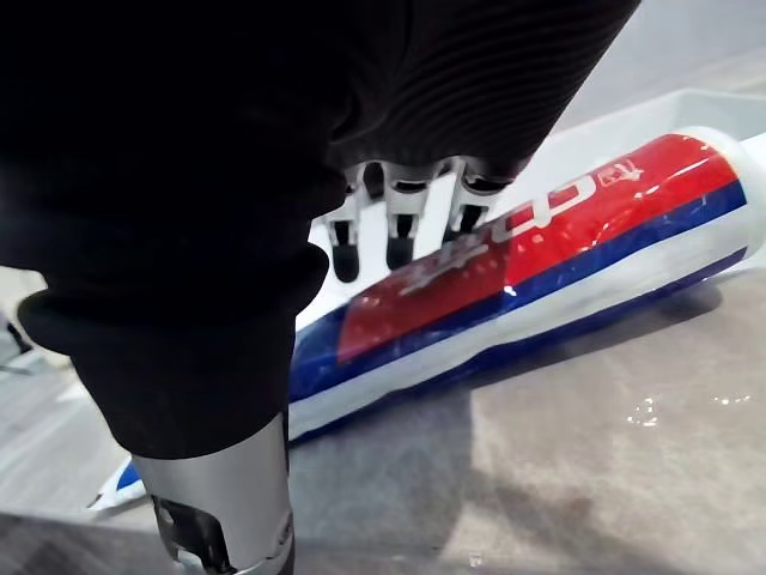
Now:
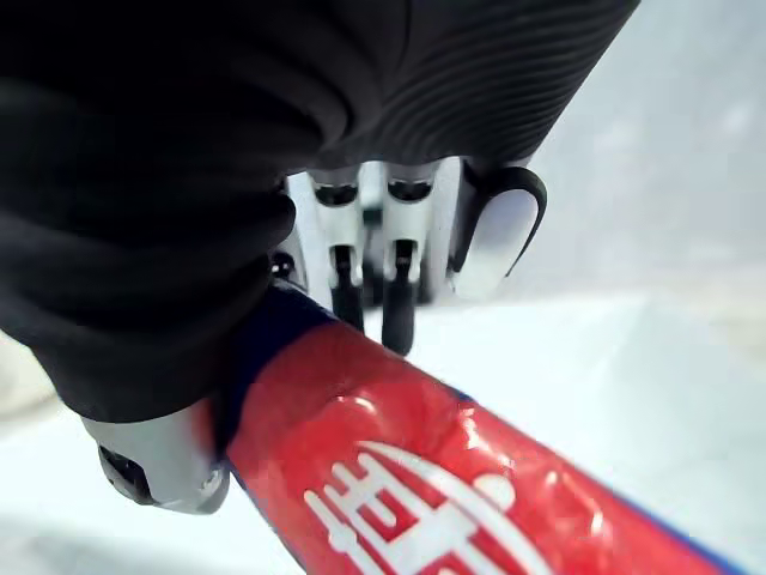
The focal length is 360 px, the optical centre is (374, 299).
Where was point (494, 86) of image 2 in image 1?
on the gripper
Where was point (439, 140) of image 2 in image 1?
on the gripper
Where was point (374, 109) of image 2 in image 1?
on the gripper
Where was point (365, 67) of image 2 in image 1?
on the gripper
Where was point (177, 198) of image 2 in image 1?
on the gripper
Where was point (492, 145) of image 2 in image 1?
on the gripper
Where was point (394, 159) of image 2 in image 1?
on the gripper
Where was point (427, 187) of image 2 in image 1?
on the gripper
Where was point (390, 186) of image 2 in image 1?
on the gripper
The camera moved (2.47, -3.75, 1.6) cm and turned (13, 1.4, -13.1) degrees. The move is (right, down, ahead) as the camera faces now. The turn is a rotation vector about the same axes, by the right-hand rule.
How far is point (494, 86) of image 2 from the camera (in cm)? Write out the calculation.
In image 1: it moves with the camera, so can't triangulate
Depth ≈ 6.4 cm
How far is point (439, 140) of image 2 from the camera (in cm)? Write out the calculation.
In image 1: it moves with the camera, so can't triangulate
Depth ≈ 7.7 cm
